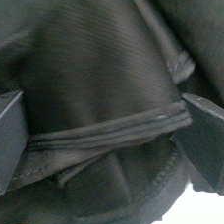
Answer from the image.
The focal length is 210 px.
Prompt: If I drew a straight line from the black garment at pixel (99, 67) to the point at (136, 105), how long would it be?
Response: The vector from the black garment at pixel (99, 67) to the point at (136, 105) has a length of 2.2 centimeters.

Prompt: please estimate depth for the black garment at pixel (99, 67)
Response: The estimated depth of the black garment at pixel (99, 67) from the camera is 9.0 centimeters.

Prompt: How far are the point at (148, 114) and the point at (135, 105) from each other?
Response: The estimated distance from the point at (135, 105) to the point at (148, 114) is 0.7 centimeters.

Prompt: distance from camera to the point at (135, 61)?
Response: The estimated depth of the point at (135, 61) from the camera is 9.0 centimeters.

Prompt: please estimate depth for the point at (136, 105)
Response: The camera is separated from the point at (136, 105) by 9.1 centimeters.

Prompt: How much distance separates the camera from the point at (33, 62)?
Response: Relative to the camera, the point at (33, 62) sits at a depth of 9.5 centimeters.

